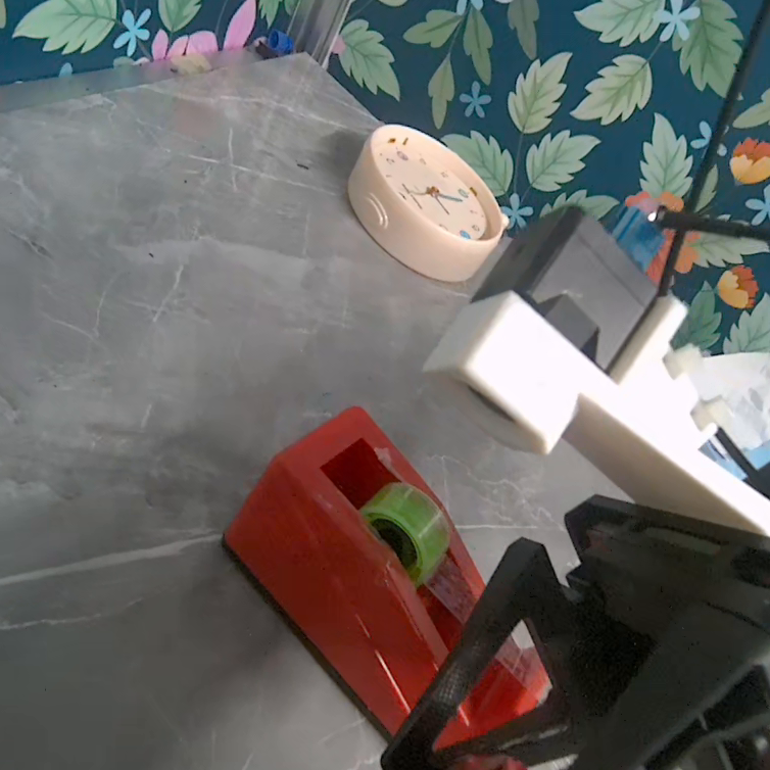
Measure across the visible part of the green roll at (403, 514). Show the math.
Physical size: about 3.7 cm
Opposite edges: (382, 488), (441, 562)
Size in the image = sqrt((441 - 382)^2 + (562 - 488)^2) = 95 px
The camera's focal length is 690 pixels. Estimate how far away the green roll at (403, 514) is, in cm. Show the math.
Distance = focal length * physical size / size in the image = 690 * 3.7 / 95 = 26.9 cm
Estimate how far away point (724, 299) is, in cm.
65.6
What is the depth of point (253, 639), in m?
0.297
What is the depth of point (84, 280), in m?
0.353
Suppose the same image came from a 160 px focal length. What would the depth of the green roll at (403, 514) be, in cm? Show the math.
Distance = focal length * physical size / size in the image = 160 * 3.7 / 95 = 6.2 cm
